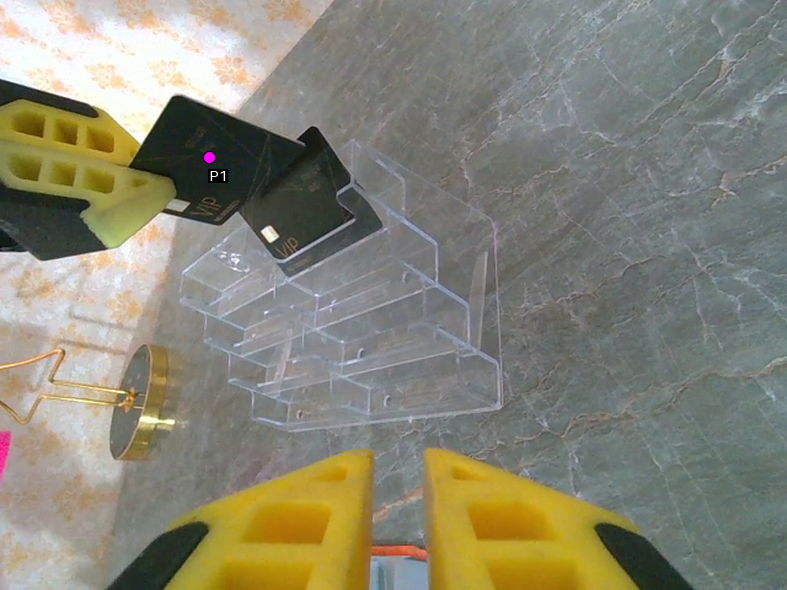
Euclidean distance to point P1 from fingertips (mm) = 164
